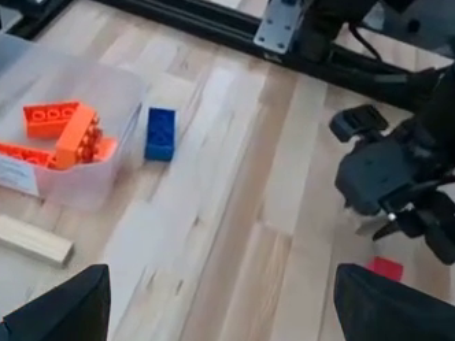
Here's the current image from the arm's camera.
Prompt: Would taping a card over the left half of the image leave the plain wood block seen at (14, 233) mostly uncovered?
a: no
b: yes
Response: a

Prompt: To give the plain wood block seen at (14, 233) more sideways clearance from the blue block seen at (163, 117), which way should the plain wood block seen at (14, 233) be slid in the image, right or left?
a: left
b: right
Response: a

